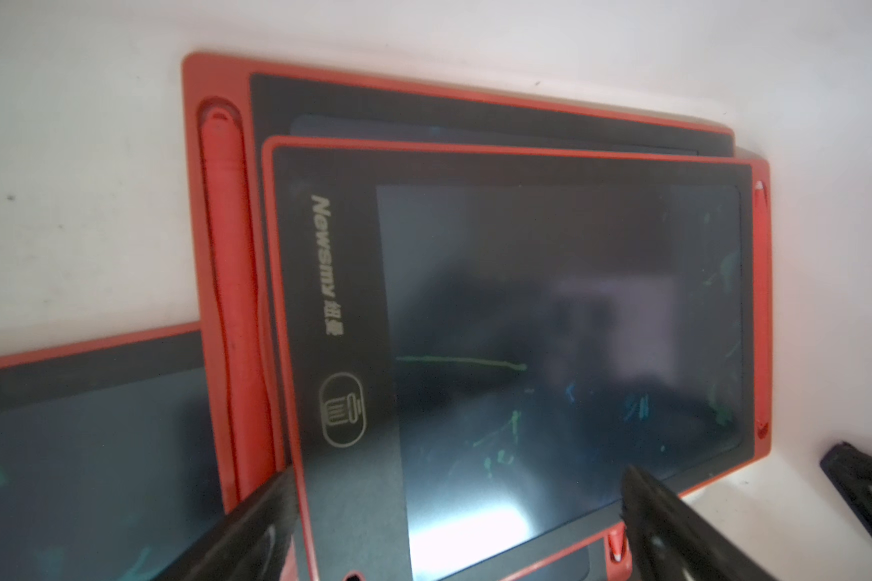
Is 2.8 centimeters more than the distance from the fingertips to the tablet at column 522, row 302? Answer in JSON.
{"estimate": false}
